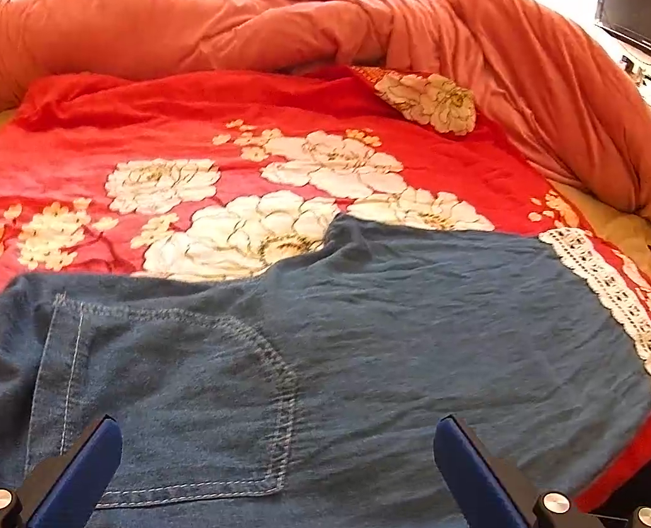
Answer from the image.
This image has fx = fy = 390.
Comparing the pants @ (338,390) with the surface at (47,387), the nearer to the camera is the surface at (47,387).
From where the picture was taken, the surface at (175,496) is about 11.0 cm away.
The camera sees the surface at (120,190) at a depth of 31.9 cm.
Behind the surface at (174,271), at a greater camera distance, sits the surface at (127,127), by 20.2 cm.
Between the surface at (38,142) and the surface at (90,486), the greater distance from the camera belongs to the surface at (38,142).
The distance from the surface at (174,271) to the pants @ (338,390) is 13.5 cm.
